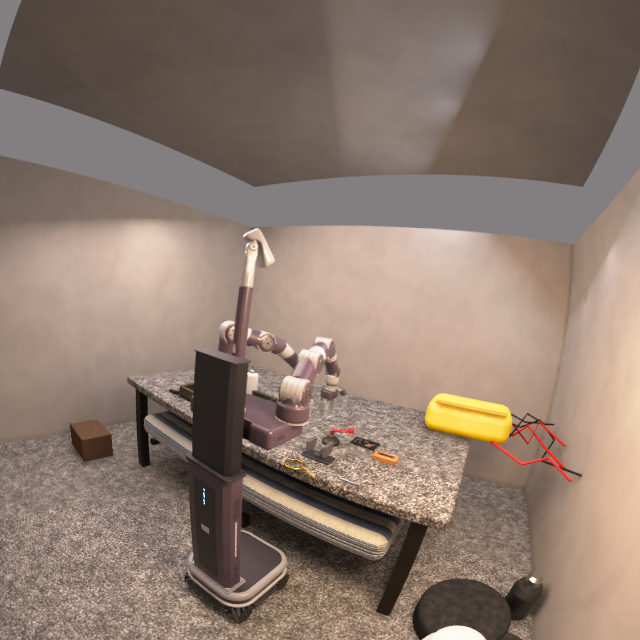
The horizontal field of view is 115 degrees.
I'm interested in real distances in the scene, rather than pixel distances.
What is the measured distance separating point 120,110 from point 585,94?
143.97 inches

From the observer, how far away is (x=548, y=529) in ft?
4.641

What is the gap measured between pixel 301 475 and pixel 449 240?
258.1cm

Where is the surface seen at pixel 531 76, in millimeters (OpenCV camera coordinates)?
(1268, -1460, 1218)

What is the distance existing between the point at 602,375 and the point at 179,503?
9.537 ft

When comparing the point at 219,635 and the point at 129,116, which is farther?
the point at 129,116

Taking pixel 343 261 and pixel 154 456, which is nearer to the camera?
pixel 154 456

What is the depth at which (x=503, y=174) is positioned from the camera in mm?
2622

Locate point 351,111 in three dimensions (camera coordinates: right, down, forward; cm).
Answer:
(25.0, -165.2, 215.5)

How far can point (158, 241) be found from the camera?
3037 millimetres

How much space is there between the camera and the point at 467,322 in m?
2.849

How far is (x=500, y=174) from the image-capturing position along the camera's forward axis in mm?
2642

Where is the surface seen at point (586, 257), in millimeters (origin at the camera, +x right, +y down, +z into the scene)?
(2110, -495, 1881)

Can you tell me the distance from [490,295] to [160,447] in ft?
11.348

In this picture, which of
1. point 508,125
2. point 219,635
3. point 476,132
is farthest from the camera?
point 476,132

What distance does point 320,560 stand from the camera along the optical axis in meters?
1.584

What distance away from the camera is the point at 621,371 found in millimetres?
1089

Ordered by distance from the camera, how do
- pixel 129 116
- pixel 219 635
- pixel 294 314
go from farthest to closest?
pixel 294 314, pixel 129 116, pixel 219 635

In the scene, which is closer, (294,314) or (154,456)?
(154,456)

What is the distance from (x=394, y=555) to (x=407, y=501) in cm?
92.5

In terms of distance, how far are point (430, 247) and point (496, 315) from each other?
94.3cm

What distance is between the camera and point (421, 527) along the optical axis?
3.626ft

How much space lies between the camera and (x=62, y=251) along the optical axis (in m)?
2.141
